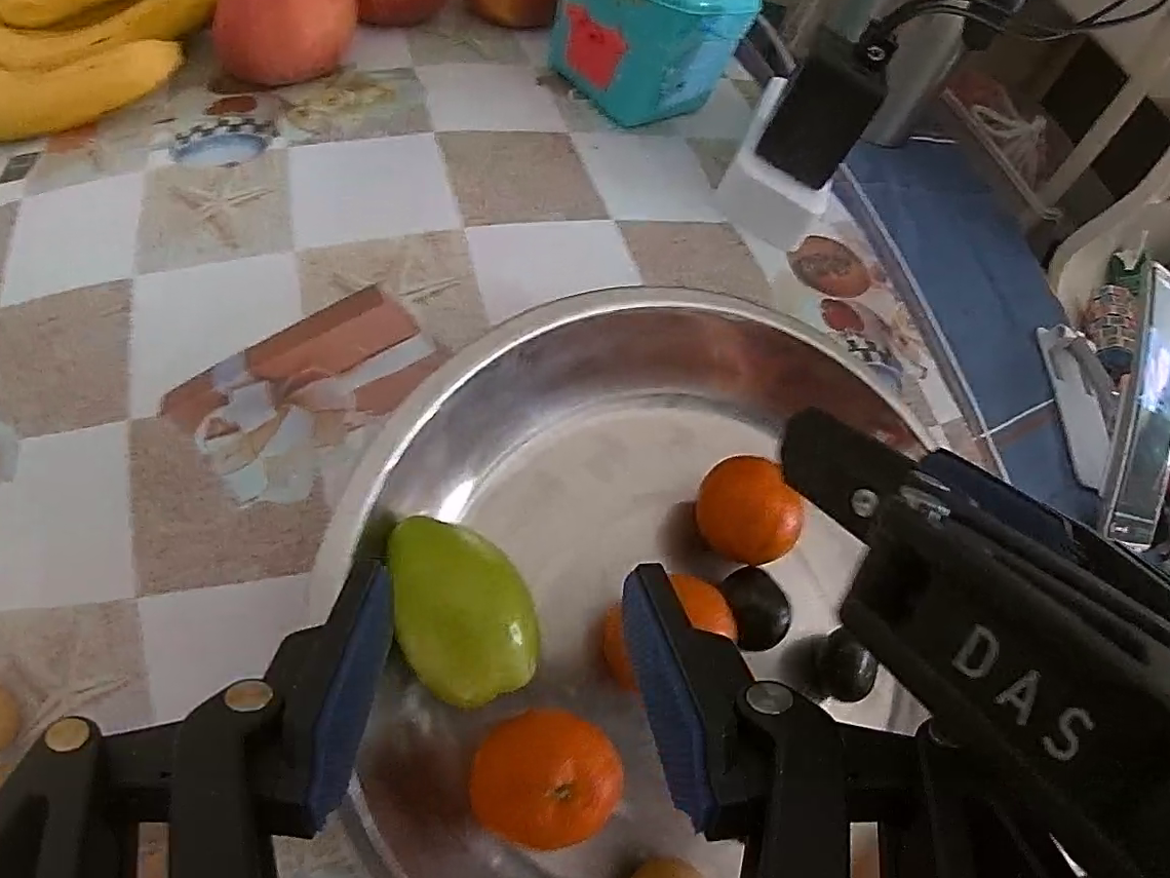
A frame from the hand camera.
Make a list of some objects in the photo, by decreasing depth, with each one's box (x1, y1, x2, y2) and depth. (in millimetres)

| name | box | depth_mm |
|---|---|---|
| white power strip | [716, 75, 831, 252] | 262 |
| black power adapter | [755, 27, 889, 189] | 211 |
| black olive | [720, 567, 792, 651] | 173 |
| black olive | [815, 625, 878, 702] | 171 |
| green fruit | [387, 517, 540, 709] | 148 |

